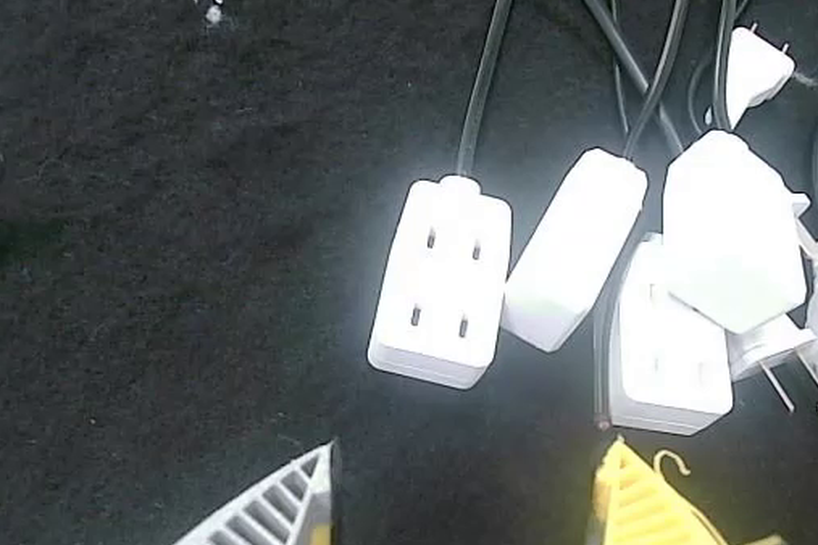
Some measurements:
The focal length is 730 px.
At its longest, the double socket at column 436, row 281 measures roughly 5.6cm.
From the image, the width of the double socket at column 436, row 281 is estimated at 2.9cm.
From the viewpoint of this photo, the double socket at column 436, row 281 is 17.8cm away.
